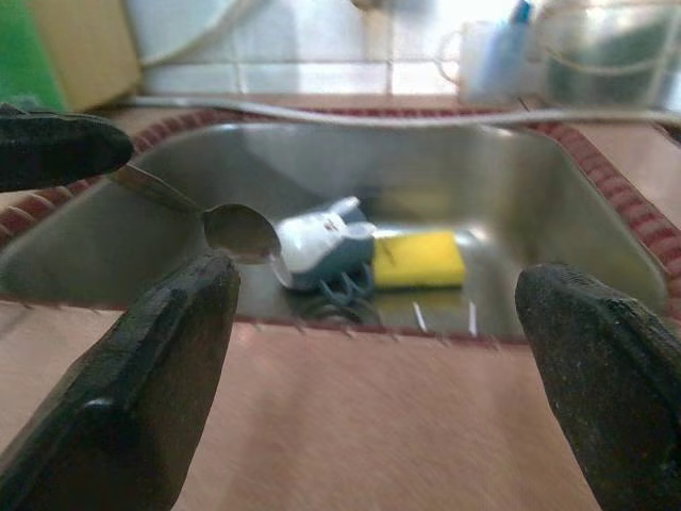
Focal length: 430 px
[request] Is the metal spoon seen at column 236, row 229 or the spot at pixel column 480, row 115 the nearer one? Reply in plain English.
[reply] Pretty sure it's the metal spoon seen at column 236, row 229.
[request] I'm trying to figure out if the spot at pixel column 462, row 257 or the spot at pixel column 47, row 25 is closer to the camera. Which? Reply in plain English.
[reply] The nearer one is the spot at pixel column 47, row 25.
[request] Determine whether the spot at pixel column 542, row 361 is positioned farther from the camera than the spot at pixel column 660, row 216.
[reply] no
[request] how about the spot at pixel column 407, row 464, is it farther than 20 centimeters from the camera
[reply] no
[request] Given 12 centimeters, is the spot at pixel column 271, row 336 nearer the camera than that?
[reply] no
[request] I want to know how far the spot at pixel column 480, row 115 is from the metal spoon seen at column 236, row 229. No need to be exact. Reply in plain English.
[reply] 29 centimeters or so.
